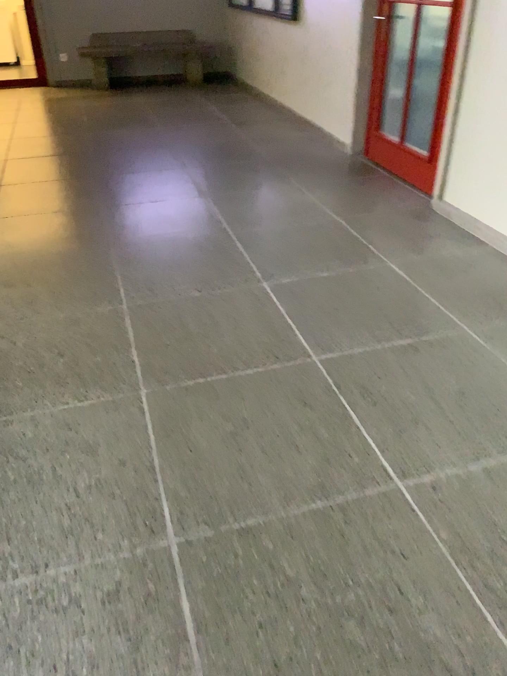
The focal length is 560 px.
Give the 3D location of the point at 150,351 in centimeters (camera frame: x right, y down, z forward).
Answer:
(-42, 8, 230)

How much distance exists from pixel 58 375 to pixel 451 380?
150 centimetres

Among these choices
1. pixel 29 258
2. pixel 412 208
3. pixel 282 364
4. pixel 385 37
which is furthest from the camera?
pixel 385 37

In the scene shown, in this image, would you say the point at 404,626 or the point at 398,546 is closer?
the point at 404,626

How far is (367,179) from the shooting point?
4.14 m

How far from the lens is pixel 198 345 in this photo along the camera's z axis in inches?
91.5

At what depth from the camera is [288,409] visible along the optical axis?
6.55 feet

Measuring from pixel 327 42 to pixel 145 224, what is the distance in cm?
268

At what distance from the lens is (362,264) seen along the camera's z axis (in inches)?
116

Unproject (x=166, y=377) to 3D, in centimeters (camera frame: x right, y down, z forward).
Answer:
(-33, 18, 215)

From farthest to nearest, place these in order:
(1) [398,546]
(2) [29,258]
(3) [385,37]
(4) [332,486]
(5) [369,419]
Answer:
(3) [385,37]
(2) [29,258]
(5) [369,419]
(4) [332,486]
(1) [398,546]

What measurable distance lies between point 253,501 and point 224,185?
2891 millimetres

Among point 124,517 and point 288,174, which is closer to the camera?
point 124,517

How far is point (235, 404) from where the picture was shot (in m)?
2.02

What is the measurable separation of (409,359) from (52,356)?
4.70ft

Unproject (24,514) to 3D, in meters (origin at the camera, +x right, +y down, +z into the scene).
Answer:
(-0.66, 0.53, 1.62)

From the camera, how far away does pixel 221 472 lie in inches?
68.5

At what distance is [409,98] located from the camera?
3.77 meters

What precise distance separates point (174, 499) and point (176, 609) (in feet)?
1.14

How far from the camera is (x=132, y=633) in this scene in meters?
1.32

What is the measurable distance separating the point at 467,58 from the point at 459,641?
2960mm

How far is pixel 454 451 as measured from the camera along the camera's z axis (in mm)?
1800

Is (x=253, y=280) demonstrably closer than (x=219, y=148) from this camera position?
Yes
